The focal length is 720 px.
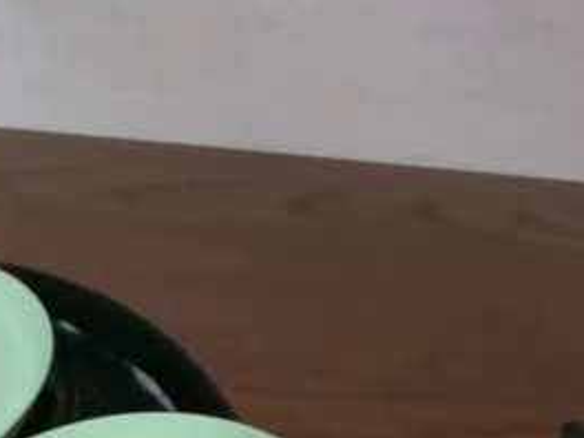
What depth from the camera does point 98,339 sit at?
0.37m

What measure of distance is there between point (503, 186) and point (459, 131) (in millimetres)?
57

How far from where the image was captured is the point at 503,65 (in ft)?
1.97

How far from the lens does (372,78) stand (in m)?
0.60

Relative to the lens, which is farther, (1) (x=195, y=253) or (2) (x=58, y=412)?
(1) (x=195, y=253)

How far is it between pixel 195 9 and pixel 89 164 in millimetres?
149

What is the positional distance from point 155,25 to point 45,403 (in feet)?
1.12

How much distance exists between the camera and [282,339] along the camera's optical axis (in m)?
0.40

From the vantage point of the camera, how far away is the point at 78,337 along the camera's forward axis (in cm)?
36.9

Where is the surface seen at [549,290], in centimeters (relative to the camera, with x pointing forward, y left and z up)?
(48.3, -16.0, -4.6)

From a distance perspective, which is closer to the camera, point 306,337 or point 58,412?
point 58,412

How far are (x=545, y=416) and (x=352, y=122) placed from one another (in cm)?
30.8

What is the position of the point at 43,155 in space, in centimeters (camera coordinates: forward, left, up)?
(57.1, 20.6, 5.2)

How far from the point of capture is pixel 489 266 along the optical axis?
50.3 centimetres

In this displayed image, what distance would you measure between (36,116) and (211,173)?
16.5 cm

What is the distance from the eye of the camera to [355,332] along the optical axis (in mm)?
416

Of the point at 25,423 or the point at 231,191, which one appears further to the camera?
the point at 231,191

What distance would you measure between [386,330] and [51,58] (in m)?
0.35

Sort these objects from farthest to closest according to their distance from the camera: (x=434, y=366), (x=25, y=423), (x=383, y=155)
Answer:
(x=383, y=155) → (x=434, y=366) → (x=25, y=423)

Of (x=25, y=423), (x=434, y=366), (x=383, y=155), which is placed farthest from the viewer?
(x=383, y=155)

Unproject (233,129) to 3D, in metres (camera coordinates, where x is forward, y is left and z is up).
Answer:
(0.616, 0.052, 0.076)

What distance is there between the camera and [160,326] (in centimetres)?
39.7

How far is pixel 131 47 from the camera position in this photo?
22.56 inches
